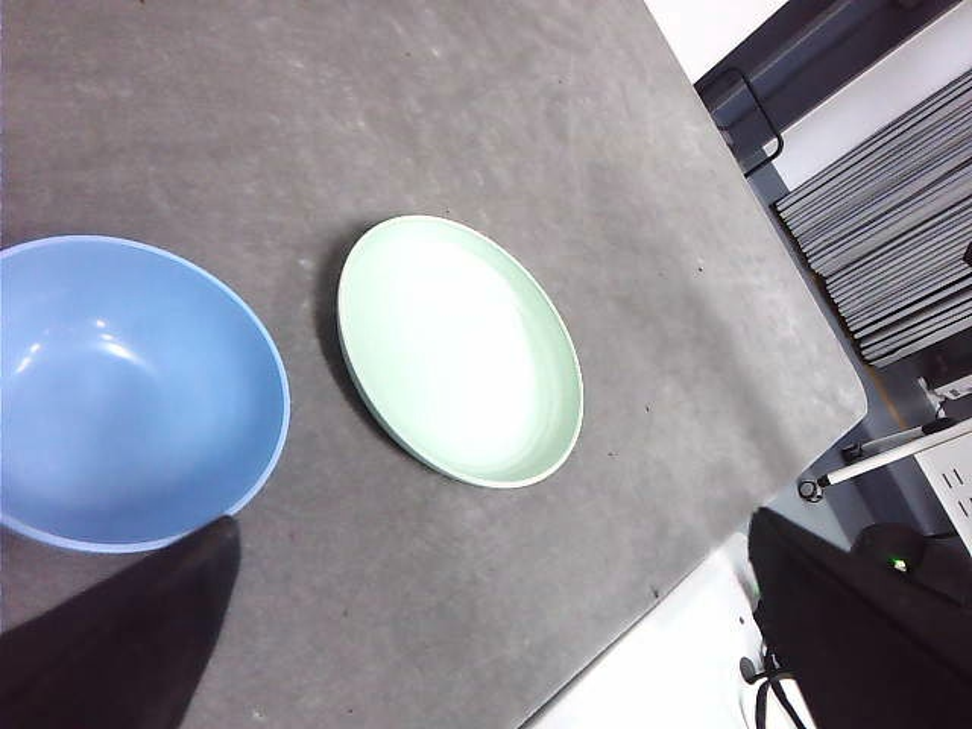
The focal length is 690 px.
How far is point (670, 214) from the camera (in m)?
0.80
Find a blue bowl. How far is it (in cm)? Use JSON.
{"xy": [146, 413], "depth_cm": 32.6}
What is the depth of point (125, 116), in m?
0.39
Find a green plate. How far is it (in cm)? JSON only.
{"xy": [460, 357], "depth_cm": 47.3}
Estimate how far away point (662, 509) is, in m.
0.55
